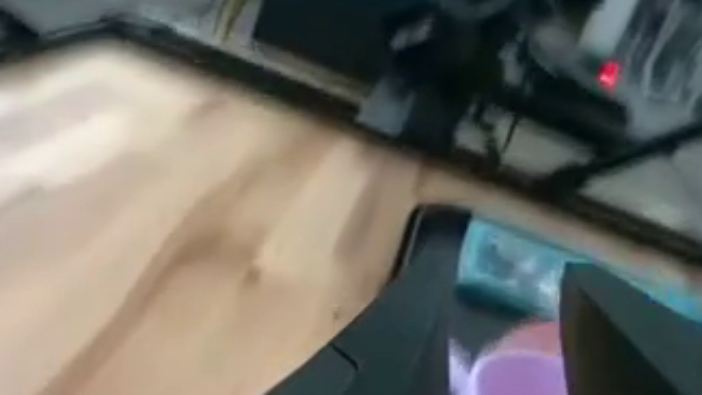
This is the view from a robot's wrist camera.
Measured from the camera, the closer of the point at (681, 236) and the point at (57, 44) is the point at (57, 44).
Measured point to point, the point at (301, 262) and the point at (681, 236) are 21.2 in apart.
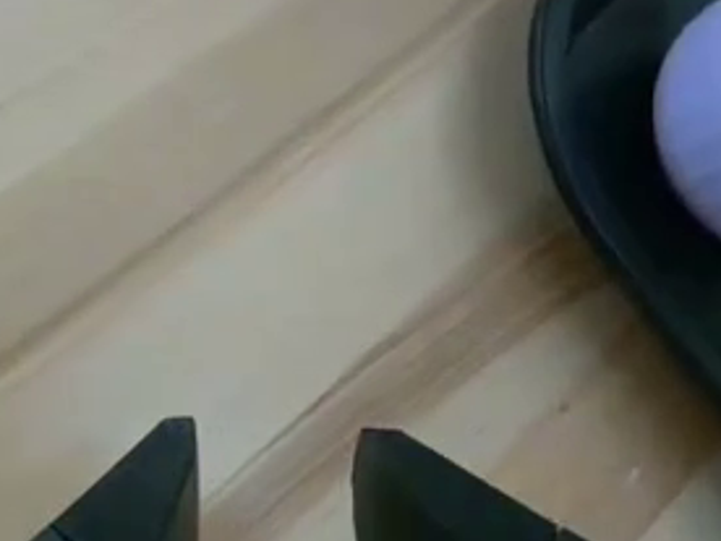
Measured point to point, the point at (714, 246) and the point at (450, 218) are 3.3 in apart.
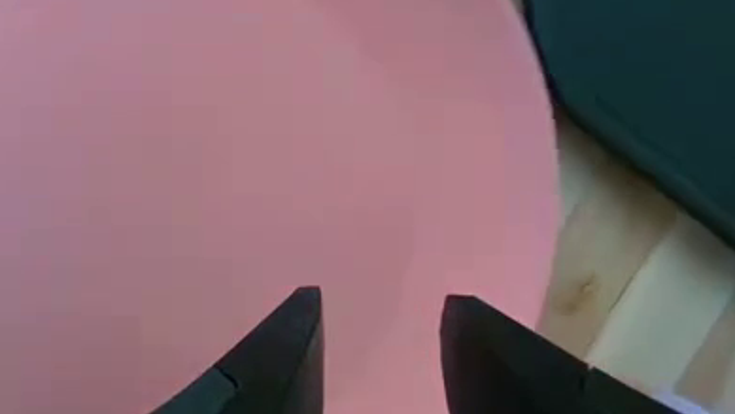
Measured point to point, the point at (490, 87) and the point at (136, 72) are 5.0 in apart.
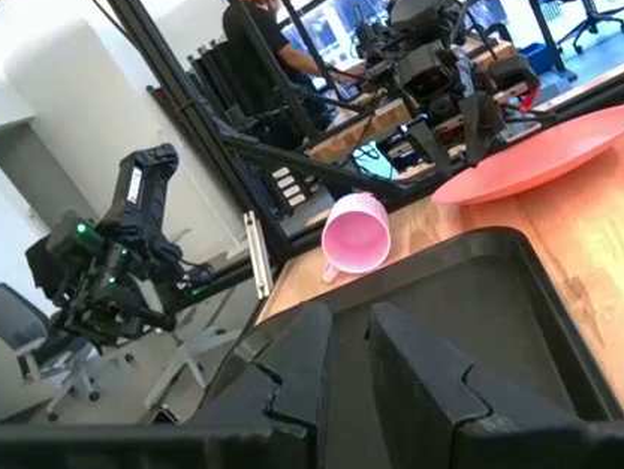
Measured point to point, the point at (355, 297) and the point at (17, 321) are 126.2 in apart.
